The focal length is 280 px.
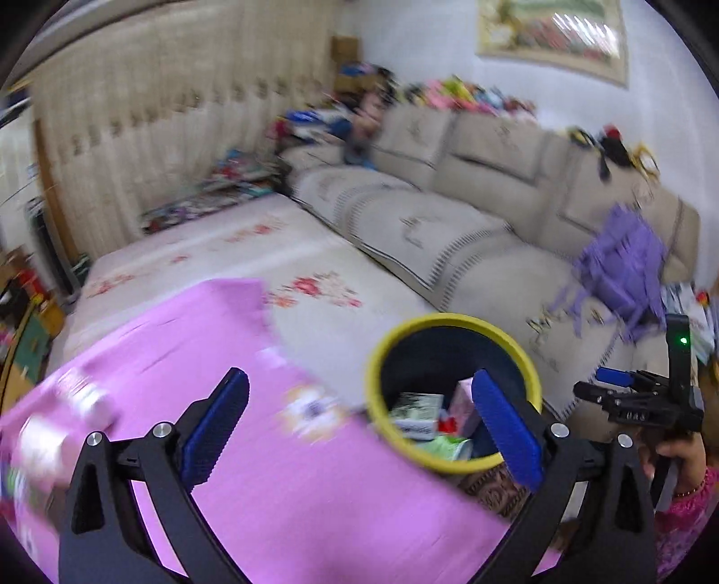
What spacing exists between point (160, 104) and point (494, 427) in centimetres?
283.5

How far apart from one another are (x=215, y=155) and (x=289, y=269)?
173.0 centimetres

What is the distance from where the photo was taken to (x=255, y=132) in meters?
2.164

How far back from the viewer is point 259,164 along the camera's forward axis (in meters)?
2.284

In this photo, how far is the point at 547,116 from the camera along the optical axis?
40.24 inches

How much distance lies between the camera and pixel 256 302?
37.3 cm

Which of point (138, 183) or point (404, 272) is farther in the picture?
point (138, 183)

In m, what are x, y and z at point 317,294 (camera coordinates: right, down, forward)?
(-0.172, -0.009, 1.196)

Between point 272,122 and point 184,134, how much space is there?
85.3cm

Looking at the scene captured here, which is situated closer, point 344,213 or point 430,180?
point 344,213

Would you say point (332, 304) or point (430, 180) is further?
point (430, 180)

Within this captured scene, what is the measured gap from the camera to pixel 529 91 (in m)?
1.031

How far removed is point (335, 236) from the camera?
1.603 meters

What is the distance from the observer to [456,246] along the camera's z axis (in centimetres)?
96.4

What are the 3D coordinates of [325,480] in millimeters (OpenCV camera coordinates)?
(-25, 147, 185)

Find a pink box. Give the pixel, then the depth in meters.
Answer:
(463, 404), 0.376 meters

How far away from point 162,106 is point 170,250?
141.9cm

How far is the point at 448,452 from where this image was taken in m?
0.318
